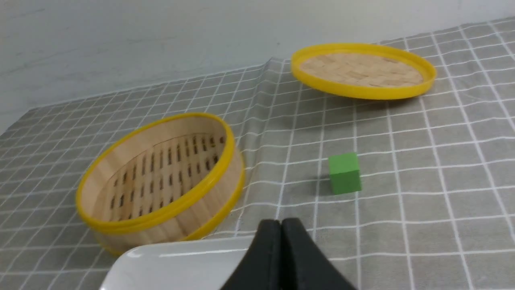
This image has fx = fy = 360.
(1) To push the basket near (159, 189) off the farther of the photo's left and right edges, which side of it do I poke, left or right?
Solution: Left
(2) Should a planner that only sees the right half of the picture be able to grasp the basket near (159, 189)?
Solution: No
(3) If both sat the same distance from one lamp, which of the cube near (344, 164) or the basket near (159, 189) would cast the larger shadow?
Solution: The basket
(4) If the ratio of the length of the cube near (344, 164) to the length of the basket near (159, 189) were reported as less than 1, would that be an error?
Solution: No
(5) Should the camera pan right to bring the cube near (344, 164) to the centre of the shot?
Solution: Yes
